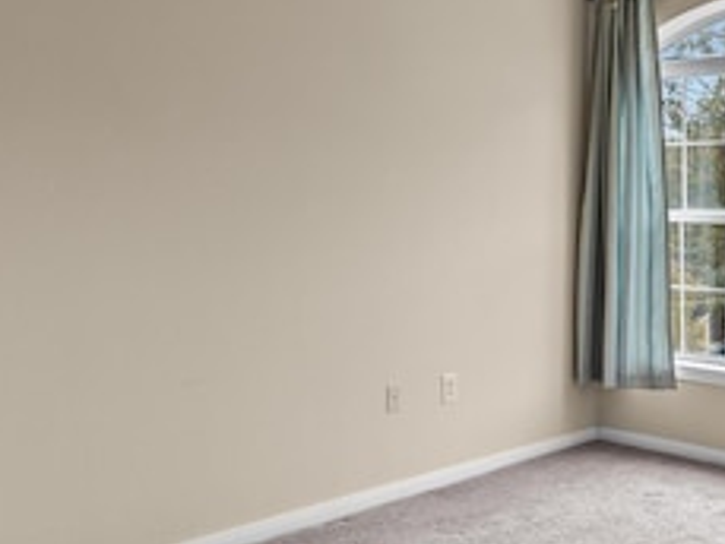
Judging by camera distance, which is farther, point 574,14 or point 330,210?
point 574,14

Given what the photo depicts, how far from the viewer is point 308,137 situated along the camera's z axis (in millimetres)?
3858

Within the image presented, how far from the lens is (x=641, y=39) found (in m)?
4.55

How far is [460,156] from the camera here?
438 centimetres

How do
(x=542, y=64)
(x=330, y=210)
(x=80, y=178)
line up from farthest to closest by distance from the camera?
(x=542, y=64) > (x=330, y=210) > (x=80, y=178)

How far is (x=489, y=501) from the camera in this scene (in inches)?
162

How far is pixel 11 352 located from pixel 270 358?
903 millimetres

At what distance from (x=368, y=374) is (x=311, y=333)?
334mm

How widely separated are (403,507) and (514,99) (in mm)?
1908

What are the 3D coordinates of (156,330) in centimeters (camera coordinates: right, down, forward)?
(-65, 19, 353)

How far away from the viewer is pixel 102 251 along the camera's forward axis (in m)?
3.40

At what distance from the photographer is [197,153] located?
3.57 meters

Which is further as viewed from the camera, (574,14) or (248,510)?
(574,14)

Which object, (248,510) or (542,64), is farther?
(542,64)

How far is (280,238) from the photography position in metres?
3.81

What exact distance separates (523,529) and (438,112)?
1784 mm

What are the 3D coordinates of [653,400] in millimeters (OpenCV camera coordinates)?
(1464, 650, 4784)

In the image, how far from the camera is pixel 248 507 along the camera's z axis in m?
3.79

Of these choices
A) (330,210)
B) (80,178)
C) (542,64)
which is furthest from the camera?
(542,64)

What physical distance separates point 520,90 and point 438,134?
0.58 meters

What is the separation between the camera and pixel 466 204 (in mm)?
4421

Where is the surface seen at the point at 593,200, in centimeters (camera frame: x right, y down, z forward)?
(115, -35, 473)

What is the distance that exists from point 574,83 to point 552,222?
0.73 meters
